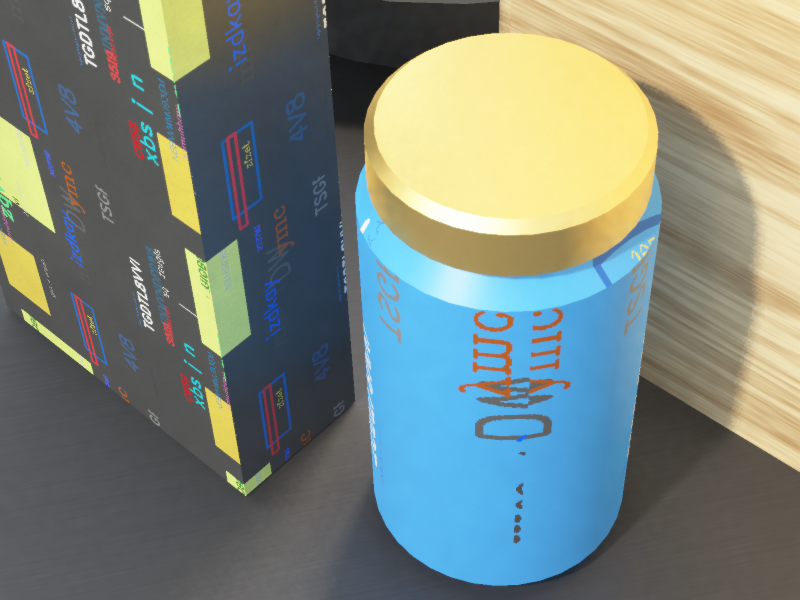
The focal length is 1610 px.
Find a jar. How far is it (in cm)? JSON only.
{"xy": [505, 300], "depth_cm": 29.6}
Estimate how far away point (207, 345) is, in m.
0.355
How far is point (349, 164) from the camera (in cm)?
47.0
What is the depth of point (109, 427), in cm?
40.9
